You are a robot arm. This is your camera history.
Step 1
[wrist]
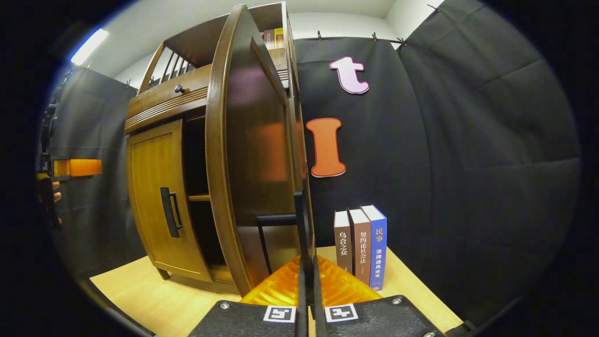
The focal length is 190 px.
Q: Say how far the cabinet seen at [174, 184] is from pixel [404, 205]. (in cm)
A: 91.1 cm
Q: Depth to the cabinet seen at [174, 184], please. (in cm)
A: 39.7 cm
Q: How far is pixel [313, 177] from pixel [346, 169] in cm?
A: 15.6 cm
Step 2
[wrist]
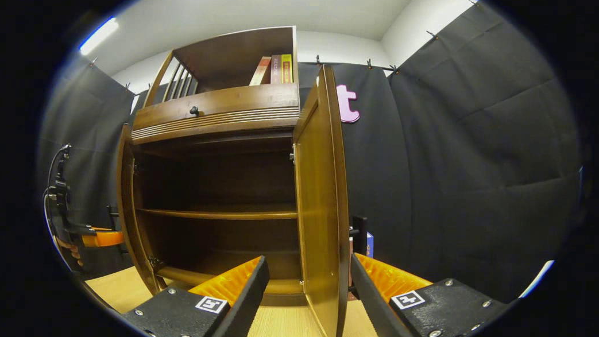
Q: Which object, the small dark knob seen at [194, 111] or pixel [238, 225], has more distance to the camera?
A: pixel [238, 225]
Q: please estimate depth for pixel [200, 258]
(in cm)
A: 63.8 cm
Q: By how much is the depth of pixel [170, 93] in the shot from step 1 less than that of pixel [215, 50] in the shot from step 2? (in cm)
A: 26.8 cm
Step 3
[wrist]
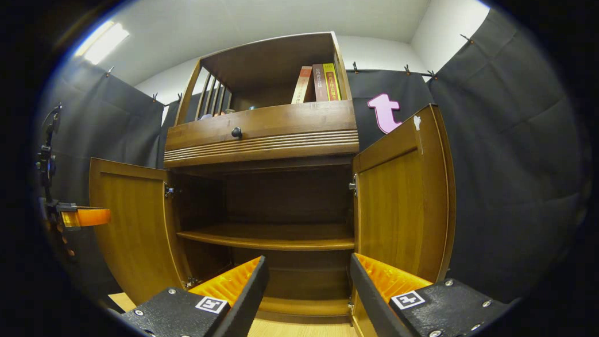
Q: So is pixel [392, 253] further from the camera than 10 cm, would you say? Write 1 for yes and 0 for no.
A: 1
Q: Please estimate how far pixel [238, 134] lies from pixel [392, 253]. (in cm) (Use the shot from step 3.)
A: 41.6 cm
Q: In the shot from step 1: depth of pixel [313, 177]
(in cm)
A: 83.5 cm
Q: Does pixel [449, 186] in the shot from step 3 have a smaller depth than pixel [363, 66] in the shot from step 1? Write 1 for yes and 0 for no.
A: 1
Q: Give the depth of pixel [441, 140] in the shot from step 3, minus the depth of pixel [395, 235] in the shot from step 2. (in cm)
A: -71.3 cm
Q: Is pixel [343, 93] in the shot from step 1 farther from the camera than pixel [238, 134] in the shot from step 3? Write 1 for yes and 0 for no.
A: 1
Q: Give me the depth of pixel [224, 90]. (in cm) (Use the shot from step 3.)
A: 87.5 cm
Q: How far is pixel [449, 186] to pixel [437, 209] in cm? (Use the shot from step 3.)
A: 2.5 cm
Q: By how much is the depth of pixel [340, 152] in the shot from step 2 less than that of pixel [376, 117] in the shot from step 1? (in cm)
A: 65.4 cm
